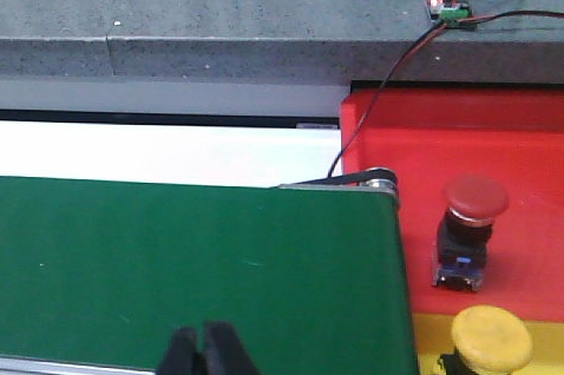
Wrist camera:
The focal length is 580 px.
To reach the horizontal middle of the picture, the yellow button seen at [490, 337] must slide left.
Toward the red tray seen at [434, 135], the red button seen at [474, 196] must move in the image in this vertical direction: up.
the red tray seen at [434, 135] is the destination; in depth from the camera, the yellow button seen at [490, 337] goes farther
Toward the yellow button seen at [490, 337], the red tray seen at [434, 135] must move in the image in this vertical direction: down.
